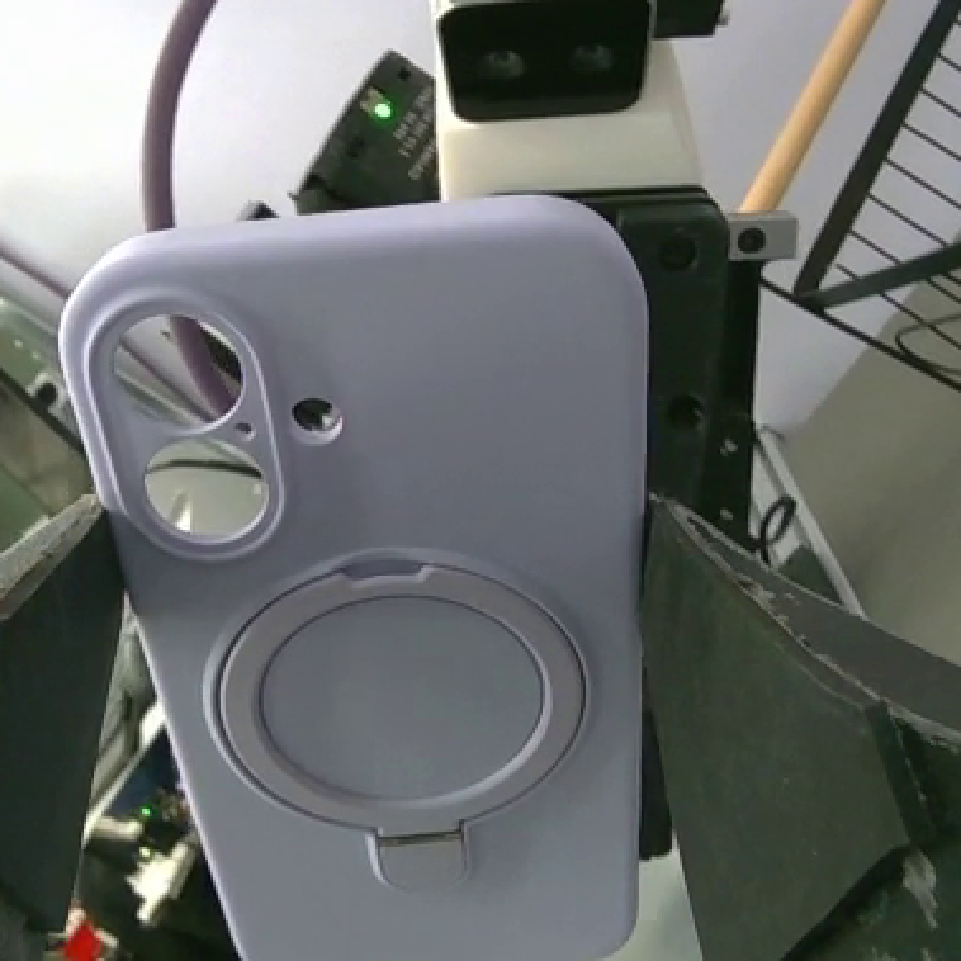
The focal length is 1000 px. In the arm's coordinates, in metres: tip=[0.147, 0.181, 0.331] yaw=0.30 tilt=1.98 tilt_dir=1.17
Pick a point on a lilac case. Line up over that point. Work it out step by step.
Lilac case: pixel (394, 665)
Spot straight below the gripper: (598, 654)
Error right in the picture ≈ -0.017 m
Error up in the picture ≈ -0.004 m
Picture right, in the arm's axes = (cos(yaw), sin(yaw)) = (cos(0.30), sin(0.30)) = (0.955, 0.296)
Picture up, in the arm's axes = (-sin(yaw), cos(yaw)) = (-0.296, 0.955)
Move = error right × picture right + error up × picture up = -0.017 × (0.955, 0.296) + (-0.004) × (-0.296, 0.955) = (-0.015, -0.009) m
New position = tip + move = (0.147, 0.181) + (-0.015, -0.009) = (0.132, 0.172) m
Distance to move = √((-0.015)² + (-0.009)²) = 0.017 m
Lined up to begin with (within 0.02 m)? 0.017 < 0.02, so yes
